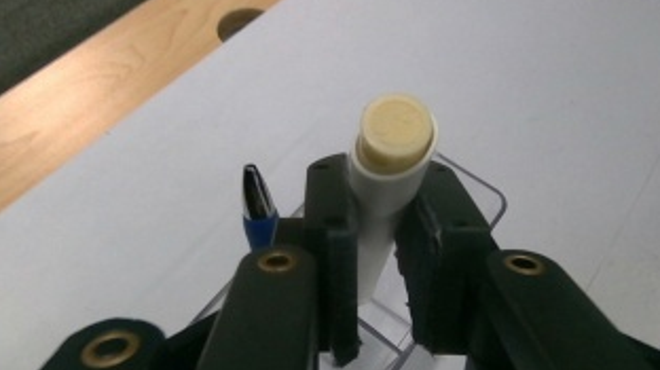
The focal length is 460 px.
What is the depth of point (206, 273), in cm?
26.1
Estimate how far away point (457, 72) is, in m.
0.338
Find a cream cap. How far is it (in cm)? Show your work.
Position in the image: (396, 121)
Edges: (395, 94), (395, 172)
Span in pixels = 172 - 94 = 78 px
Real span ~ 1.4 cm
Distance = focal length * real span / span in pixels = 460 * 1.4 / 78 = 8.3 cm
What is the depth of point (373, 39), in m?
0.346
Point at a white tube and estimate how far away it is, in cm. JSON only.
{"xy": [392, 151], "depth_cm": 8.4}
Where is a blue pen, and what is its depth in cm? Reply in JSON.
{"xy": [259, 210], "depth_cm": 13.8}
